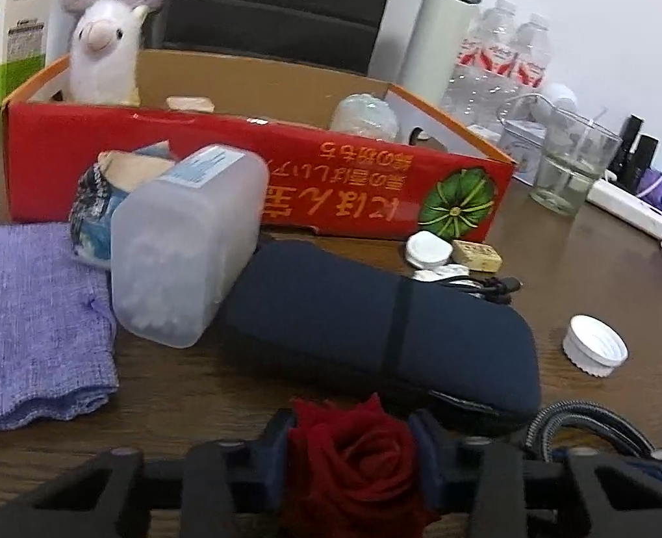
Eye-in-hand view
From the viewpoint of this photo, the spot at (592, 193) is 569 mm away.
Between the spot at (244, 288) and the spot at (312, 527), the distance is 105 mm.
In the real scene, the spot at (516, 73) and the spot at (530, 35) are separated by 74 mm, point to point.
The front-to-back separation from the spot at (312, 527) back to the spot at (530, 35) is 525 mm.
